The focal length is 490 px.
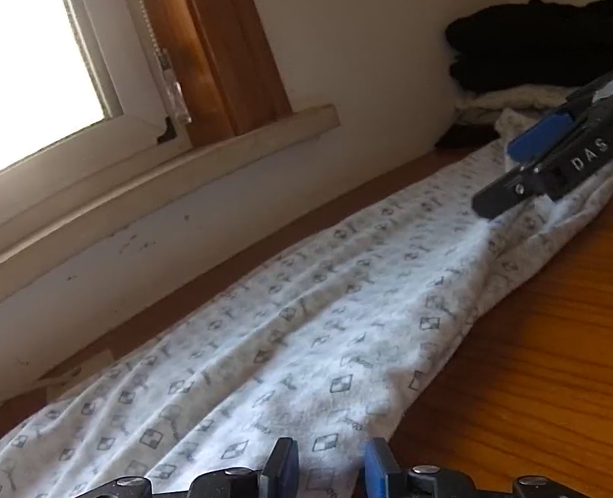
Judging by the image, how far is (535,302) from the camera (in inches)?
9.99

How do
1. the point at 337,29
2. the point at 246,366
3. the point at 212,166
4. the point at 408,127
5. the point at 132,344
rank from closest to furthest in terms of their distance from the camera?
the point at 246,366 < the point at 132,344 < the point at 212,166 < the point at 337,29 < the point at 408,127

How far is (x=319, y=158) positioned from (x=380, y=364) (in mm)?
403

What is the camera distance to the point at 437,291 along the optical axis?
0.244 metres

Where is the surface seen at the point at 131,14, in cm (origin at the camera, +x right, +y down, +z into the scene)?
(-20.8, -28.8, 51.5)

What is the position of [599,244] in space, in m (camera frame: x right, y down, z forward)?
(0.195, -0.010, 0.287)

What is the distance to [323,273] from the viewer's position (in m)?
0.368

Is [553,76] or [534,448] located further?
[553,76]

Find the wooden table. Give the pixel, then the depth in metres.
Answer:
(570, 355), 0.202 metres

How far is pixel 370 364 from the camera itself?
0.678 ft

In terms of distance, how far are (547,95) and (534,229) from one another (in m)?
0.391

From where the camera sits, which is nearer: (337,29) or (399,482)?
(399,482)

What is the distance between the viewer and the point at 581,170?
230mm

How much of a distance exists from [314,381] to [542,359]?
10.8 centimetres

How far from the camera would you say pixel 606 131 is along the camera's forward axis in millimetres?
218

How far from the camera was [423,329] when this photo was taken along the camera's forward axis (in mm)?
220

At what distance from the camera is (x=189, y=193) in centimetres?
47.9

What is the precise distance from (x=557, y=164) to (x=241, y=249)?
13.77 inches
